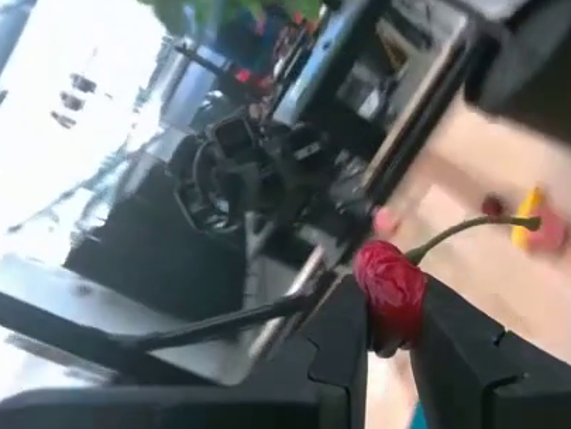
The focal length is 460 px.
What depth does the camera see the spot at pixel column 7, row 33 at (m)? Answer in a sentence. The z-distance from the camera to the spot at pixel column 7, row 33 is 3.473 m.
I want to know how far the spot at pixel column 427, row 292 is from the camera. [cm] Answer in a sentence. From where the picture was taken, the spot at pixel column 427, row 292 is about 8.9 cm away.
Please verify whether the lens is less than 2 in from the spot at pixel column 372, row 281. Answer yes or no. no
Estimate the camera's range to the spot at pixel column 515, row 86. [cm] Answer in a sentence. From the viewpoint of this photo, the spot at pixel column 515, row 86 is 31.8 cm away.
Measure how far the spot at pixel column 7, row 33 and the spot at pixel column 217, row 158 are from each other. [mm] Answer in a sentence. Measured in 3D, the distance from the spot at pixel column 7, row 33 to the spot at pixel column 217, row 158 is 3669 mm.
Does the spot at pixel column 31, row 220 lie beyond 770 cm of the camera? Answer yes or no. no
